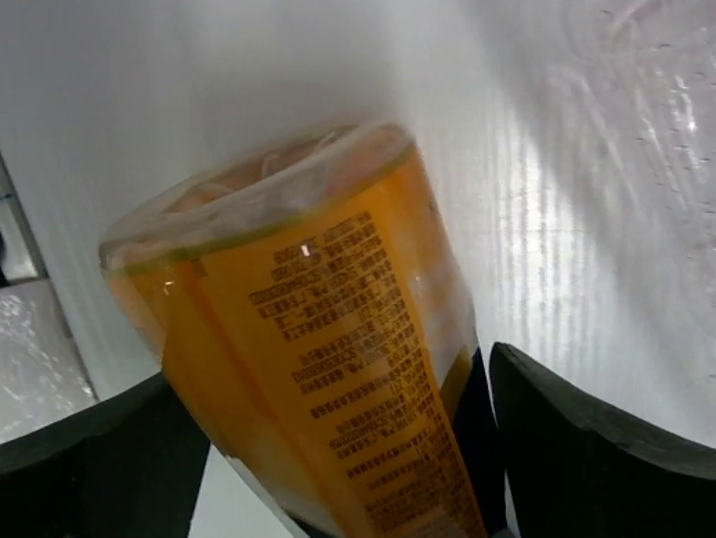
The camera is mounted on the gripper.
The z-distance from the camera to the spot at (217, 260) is 3.0 inches.
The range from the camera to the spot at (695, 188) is 5.8 inches.
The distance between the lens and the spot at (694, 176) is 5.8 inches.
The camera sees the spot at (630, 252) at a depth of 6.0 inches.
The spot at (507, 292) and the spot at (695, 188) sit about 2.3 inches from each other.
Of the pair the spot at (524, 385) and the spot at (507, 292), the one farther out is the spot at (507, 292).
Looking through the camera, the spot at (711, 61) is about 5.4 inches away.
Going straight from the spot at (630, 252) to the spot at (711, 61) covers 2.1 inches.
